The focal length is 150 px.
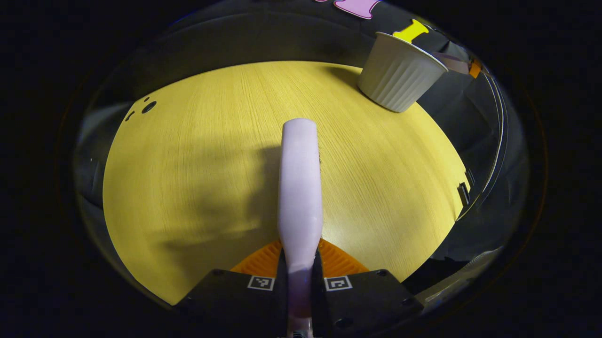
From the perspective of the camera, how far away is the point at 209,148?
18.0cm

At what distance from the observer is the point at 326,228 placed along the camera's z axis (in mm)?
165

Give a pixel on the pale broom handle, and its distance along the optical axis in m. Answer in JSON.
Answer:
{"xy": [299, 188], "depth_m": 0.105}

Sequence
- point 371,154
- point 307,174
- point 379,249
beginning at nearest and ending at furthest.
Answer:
point 307,174 < point 379,249 < point 371,154

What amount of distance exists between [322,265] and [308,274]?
1.4cm

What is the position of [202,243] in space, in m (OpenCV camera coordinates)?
(-0.118, 0.097, 0.132)

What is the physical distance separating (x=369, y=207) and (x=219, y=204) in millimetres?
192

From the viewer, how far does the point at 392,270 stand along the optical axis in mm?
147

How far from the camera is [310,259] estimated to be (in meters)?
0.088

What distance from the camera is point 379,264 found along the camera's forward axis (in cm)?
15.1

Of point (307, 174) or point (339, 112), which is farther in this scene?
point (339, 112)

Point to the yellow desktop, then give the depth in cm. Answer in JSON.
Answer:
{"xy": [197, 164], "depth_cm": 16.9}

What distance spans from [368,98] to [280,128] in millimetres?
252

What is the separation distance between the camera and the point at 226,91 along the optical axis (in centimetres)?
23.3

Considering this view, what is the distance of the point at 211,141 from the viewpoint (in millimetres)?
185

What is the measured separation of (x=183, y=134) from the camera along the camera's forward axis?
18.2cm

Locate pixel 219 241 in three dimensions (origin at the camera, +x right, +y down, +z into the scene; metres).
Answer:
(-0.093, 0.092, 0.137)

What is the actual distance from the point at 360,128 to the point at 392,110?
0.529 ft

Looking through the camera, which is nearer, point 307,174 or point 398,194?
point 307,174

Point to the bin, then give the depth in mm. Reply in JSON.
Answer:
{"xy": [397, 75], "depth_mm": 199}
